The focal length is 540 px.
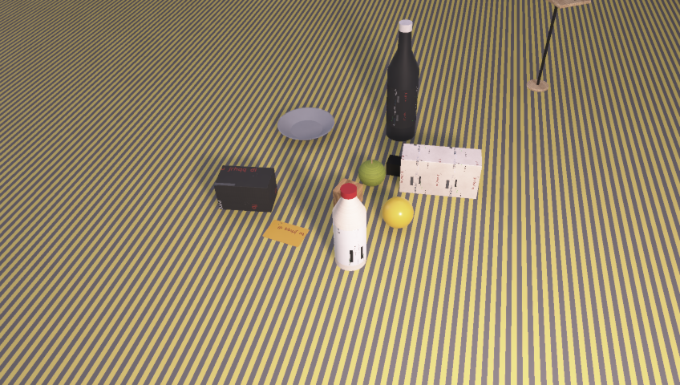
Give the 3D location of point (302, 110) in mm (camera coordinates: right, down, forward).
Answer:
(-101, -223, 1461)

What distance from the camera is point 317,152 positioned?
53.19 inches

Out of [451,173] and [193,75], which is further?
[193,75]

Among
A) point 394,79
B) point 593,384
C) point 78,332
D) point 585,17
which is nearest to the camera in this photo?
point 593,384

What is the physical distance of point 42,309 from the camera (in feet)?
3.340

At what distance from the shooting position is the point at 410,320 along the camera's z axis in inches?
38.23

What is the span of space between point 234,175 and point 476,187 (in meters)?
0.532

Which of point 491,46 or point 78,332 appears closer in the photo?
point 78,332

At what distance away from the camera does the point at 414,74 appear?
1.257 meters

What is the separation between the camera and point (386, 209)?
3.651ft

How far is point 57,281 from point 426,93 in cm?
104.4

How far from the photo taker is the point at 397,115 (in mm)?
1325

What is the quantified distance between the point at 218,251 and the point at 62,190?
45.7 centimetres

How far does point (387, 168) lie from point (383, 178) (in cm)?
4.6

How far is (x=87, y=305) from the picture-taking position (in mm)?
1020

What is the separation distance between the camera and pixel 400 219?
1.102 meters

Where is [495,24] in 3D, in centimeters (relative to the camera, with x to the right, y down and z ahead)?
(53.9, -58.1, 185.9)
